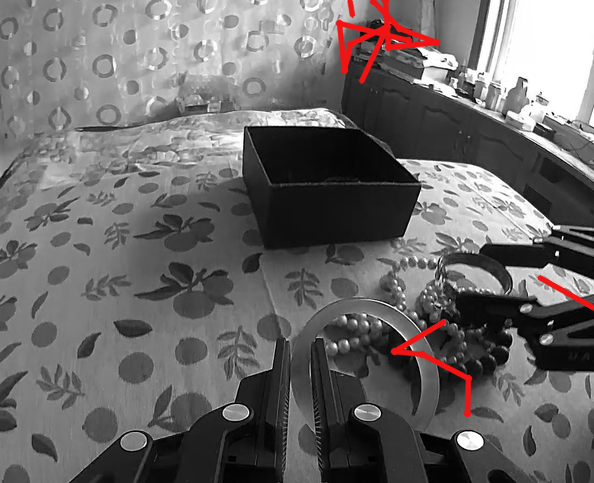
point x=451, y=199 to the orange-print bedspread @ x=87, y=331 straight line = 39cm
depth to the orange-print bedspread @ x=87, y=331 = 18cm
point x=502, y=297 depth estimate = 17cm
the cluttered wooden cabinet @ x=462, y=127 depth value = 140cm
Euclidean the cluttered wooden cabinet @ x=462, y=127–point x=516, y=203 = 122cm
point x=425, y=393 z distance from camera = 13cm
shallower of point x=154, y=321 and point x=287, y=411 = Point x=287, y=411
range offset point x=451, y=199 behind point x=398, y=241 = 9cm
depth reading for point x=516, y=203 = 41cm
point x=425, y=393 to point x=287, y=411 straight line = 8cm
